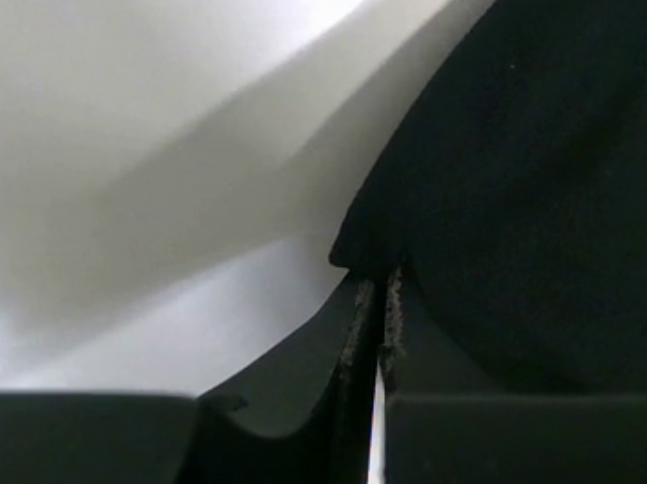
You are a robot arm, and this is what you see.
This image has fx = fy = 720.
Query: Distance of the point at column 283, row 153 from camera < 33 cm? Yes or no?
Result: Yes
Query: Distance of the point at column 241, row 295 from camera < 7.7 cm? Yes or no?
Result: No
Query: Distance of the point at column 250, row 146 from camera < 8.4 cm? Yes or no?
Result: No
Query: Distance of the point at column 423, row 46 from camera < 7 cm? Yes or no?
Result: No
